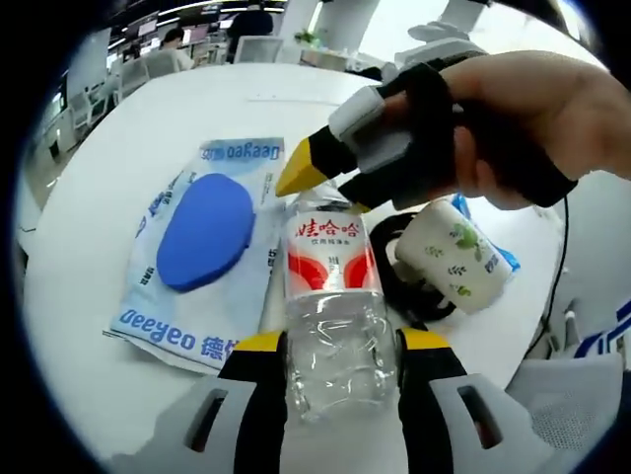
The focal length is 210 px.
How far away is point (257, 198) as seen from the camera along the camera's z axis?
167 mm

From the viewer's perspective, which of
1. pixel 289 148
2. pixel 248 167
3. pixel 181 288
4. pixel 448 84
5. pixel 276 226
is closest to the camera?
pixel 448 84

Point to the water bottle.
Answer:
[333, 316]

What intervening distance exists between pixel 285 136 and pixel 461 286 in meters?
0.269

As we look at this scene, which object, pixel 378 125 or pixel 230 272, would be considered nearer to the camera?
pixel 378 125

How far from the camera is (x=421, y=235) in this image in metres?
0.135

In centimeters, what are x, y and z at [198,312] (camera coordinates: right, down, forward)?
(-9.0, 4.5, 10.9)

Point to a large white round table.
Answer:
[118, 128]

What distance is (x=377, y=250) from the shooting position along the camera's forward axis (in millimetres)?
175

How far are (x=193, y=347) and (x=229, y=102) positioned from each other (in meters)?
0.410

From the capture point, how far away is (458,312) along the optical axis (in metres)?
0.171

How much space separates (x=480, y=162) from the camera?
0.080 metres

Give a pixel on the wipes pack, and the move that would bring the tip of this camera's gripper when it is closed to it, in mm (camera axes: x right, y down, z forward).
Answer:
[202, 252], offset (-91, -44, 1)

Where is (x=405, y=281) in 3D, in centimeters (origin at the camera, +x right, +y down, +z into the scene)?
(5.8, 3.2, 16.7)

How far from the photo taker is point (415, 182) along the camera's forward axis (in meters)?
0.106

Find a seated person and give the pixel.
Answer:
(175, 44)

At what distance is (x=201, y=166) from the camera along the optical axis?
0.557 ft

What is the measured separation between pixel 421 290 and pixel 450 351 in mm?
76

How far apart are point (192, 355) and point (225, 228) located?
93mm

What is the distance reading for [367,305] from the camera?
0.321 feet
